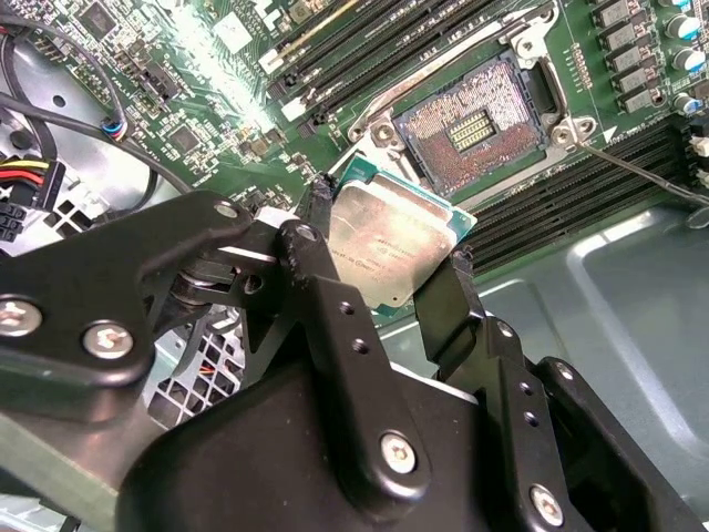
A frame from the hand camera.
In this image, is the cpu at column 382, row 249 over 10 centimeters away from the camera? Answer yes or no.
yes

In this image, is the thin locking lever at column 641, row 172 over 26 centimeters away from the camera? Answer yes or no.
no

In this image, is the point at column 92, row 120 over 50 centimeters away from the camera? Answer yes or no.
no

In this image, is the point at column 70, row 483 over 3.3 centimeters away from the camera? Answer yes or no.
yes

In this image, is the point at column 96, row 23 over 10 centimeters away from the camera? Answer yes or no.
yes

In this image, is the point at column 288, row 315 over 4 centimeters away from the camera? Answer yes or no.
yes

